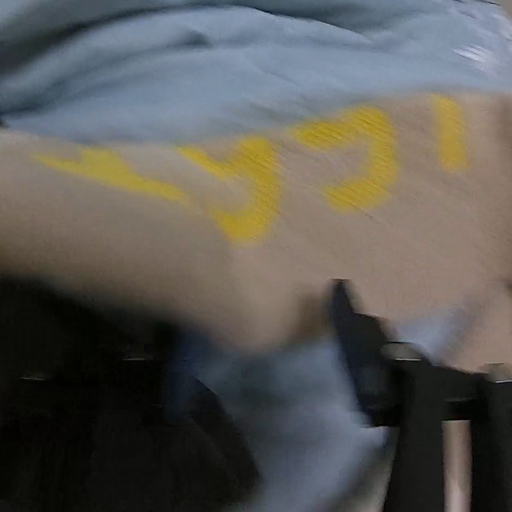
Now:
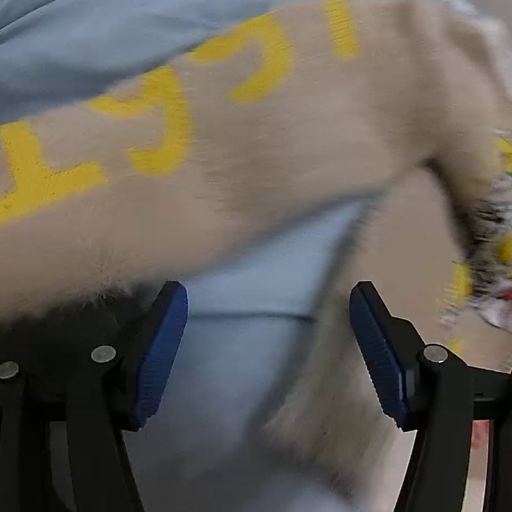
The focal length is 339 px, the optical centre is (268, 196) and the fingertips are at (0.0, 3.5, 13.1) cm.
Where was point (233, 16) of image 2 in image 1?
[341, 104]
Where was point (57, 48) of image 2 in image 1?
[139, 125]
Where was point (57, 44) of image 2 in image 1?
[139, 121]
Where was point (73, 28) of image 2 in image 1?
[157, 103]
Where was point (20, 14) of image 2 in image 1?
[93, 67]
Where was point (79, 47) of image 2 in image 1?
[166, 128]
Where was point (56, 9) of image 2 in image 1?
[137, 73]
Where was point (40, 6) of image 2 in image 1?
[116, 61]
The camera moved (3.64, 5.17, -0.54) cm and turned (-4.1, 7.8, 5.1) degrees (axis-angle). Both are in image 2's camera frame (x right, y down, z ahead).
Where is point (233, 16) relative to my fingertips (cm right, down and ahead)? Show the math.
Same point in image 1: (341, 104)
Lens distortion: too large to triangulate
Depth ~ 21.7 cm
Right of the camera ~ -2.5 cm
Down from the camera ~ -12.9 cm
From the fingertips = (right, down, depth) - fingertips = (-2.5, -12.9, 21.7) - (0.0, 3.5, 13.1) = (-2.5, -16.4, 8.6) cm
Is that point where the fingertips would close? no
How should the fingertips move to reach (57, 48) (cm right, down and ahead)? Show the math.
Same point in image 1: (139, 125)
Lens distortion: too large to triangulate
Depth ~ 17.8 cm
Right of the camera ~ -14.0 cm
Down from the camera ~ -9.9 cm
From the fingertips = (right, down, depth) - fingertips = (-14.0, -9.9, 17.8) - (0.0, 3.5, 13.1) = (-14.0, -13.4, 4.7) cm
Is that point where the fingertips would close? no
